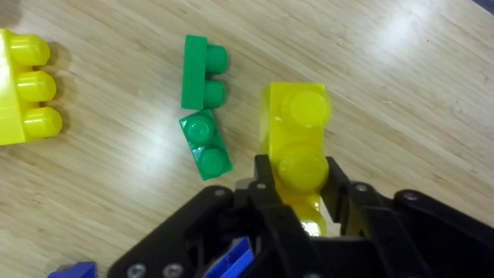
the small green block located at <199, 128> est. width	3.0 cm
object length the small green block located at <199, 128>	6.0 cm
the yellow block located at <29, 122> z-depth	24.2 cm
